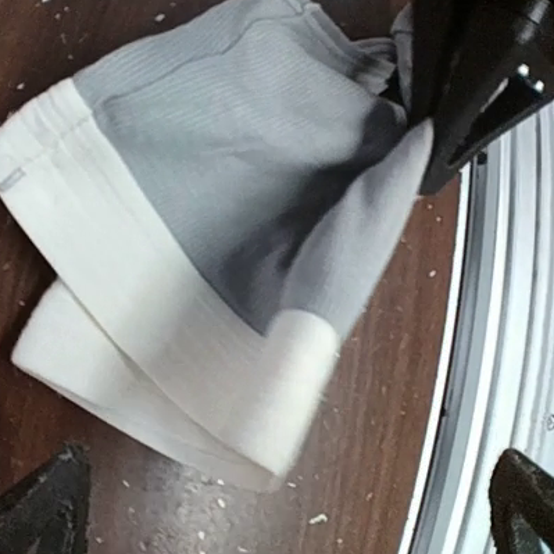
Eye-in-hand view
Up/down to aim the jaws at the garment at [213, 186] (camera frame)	Up
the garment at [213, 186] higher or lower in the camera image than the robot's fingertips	Higher
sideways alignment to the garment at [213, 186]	Left 26 millimeters
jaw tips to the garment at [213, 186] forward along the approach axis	79 millimeters
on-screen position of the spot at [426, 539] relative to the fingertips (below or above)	Below
